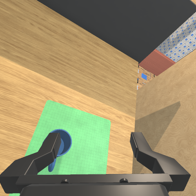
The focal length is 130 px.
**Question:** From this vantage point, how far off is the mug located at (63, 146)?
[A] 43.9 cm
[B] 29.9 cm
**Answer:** A

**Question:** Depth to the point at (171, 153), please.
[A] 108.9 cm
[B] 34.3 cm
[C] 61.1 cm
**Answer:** C

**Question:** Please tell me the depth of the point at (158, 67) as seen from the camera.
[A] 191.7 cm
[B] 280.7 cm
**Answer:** A

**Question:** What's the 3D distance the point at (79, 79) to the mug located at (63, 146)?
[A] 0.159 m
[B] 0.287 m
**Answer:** B

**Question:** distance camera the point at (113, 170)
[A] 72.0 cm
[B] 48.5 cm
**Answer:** B

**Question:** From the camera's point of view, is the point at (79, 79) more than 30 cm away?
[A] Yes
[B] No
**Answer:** A

